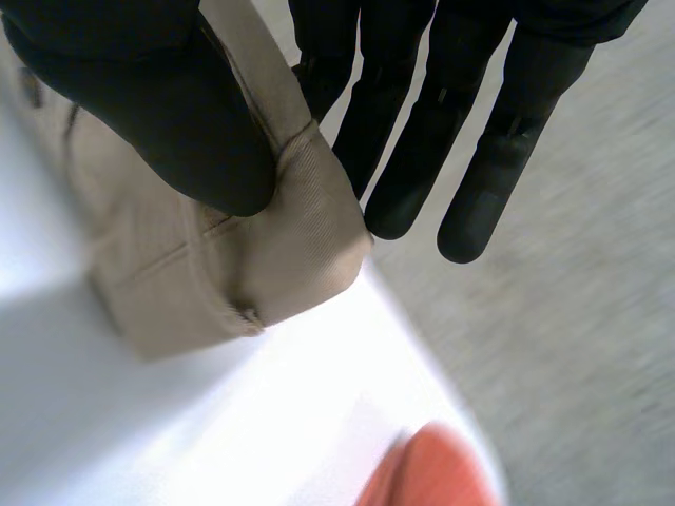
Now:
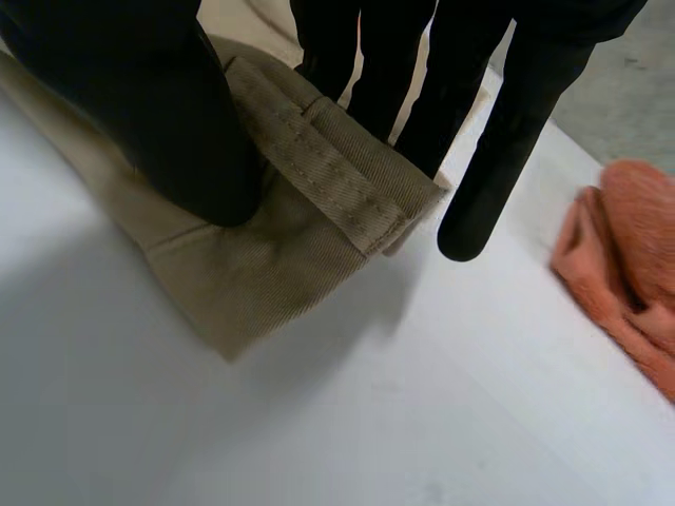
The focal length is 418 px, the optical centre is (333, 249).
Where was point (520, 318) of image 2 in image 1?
out of view
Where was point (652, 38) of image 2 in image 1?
[492, 281]
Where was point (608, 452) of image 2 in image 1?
out of view
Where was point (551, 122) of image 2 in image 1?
[401, 325]
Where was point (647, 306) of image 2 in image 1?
out of view
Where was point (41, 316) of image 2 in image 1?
out of view
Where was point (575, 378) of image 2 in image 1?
out of view
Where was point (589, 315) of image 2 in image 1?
out of view
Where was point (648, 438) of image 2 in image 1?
out of view
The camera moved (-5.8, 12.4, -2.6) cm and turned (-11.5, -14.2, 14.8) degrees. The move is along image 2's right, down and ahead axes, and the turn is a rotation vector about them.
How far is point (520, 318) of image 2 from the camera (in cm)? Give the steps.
Match in image 1: out of view, so can't triangulate
Depth by eye ≈ 21.1 cm
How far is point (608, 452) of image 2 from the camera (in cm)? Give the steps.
Match in image 1: out of view, so can't triangulate
Depth by eye ≈ 18.2 cm
